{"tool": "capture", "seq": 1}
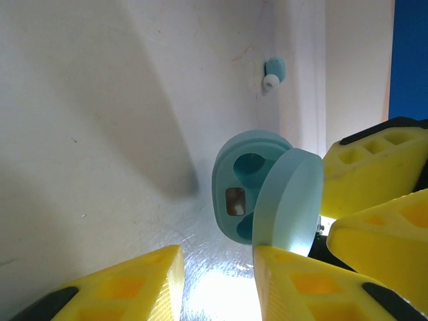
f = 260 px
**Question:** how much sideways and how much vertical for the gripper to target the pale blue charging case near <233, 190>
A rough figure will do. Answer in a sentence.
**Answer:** Aiming the tool tip at the pale blue charging case near <233, 190> without moving forward requires 1 cm to the right and 1 cm up.

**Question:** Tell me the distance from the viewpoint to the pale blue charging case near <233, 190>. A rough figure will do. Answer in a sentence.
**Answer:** The camera sees the pale blue charging case near <233, 190> at a depth of 11 cm.

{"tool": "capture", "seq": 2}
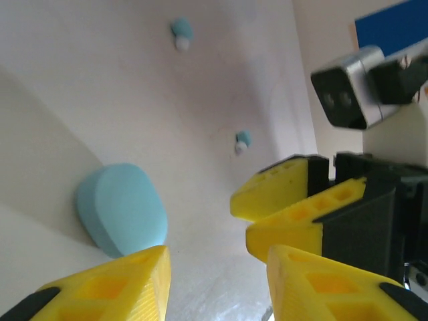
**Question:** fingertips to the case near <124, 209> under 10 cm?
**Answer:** Yes.

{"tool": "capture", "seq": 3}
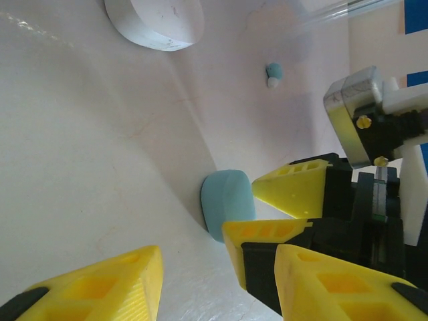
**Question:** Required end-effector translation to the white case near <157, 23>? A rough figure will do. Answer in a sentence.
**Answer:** To touch the white case near <157, 23>, the robot must shift its gripper 3 cm to the left, 8 cm up and 8 cm forward.

